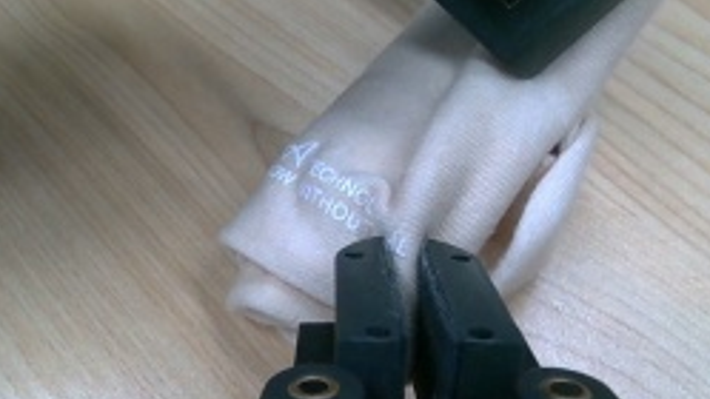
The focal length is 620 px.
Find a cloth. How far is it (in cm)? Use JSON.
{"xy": [446, 149], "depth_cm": 9.2}
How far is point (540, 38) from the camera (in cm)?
8.6
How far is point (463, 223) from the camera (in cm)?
9.6
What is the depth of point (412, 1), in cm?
17.0
